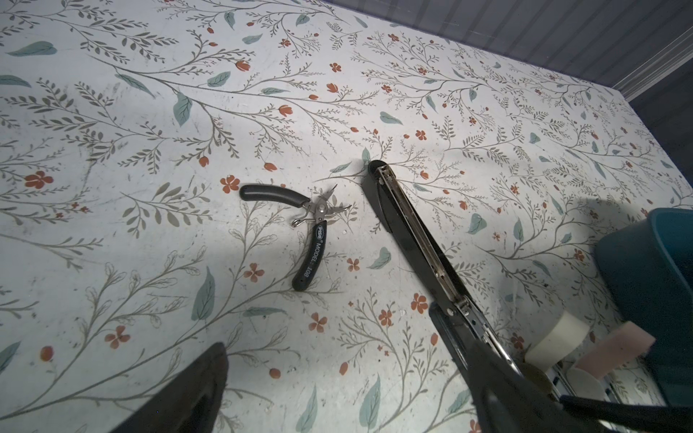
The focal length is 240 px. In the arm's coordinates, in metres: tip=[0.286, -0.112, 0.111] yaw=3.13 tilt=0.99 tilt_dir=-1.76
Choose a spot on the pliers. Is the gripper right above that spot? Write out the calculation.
Pliers: at (253, 193)
Going straight down, the gripper lands at: (309, 358)
Offset right in the image ~ -0.057 m
Offset up in the image ~ 0.116 m
Image right, in the arm's axes = (cos(yaw), sin(yaw)) = (cos(3.13), sin(3.13)) = (-1.000, 0.012)
Image up, in the arm's axes = (-sin(yaw), cos(yaw)) = (-0.012, -1.000)
Move = offset right * image right + offset up * image up = -0.057 * (-1.000, 0.012) + 0.116 * (-0.012, -1.000) = (0.056, -0.117) m
New position = tip + move = (0.286, -0.112) + (0.056, -0.117) = (0.342, -0.229) m
Distance to move = sqrt(0.056**2 + (-0.117)**2) = 0.130 m
Lined up (within 0.02 m)? 0.130 >= 0.02, so no
